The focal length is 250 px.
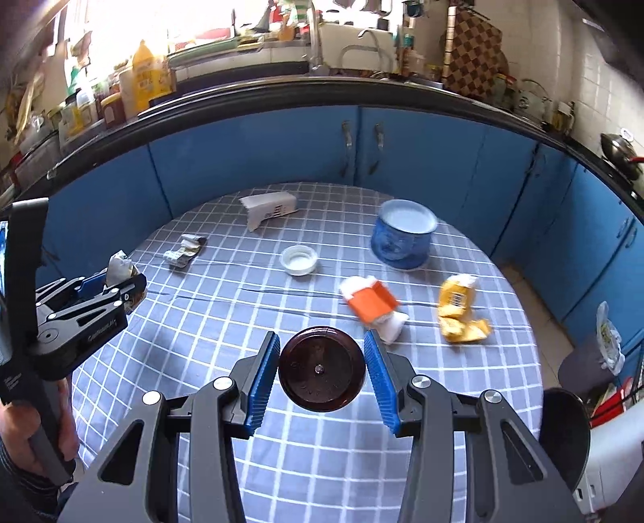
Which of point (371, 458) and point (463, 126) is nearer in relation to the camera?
point (371, 458)

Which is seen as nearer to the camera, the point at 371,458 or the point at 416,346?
the point at 371,458

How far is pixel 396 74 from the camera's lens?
2.209 feet

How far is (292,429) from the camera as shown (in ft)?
0.553

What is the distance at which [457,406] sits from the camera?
6.3 cm

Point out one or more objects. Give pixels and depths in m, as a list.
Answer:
- brown bottle (322,370): 0.104 m
- orange carton (372,304): 0.214 m

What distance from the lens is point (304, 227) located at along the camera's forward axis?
0.337 meters

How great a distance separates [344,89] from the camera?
33.6 cm

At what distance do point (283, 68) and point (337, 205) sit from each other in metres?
0.672

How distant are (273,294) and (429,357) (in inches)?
6.74

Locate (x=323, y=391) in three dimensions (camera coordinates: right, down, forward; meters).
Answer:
(0.001, 0.053, 0.102)

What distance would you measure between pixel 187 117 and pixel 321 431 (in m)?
0.438

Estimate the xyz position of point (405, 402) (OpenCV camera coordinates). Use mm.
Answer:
(26, 40, 66)

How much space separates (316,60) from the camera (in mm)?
560

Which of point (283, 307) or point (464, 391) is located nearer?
point (464, 391)

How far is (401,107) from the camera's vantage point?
379 mm

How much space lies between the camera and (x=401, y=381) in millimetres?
75

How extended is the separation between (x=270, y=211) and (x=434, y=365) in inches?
11.09
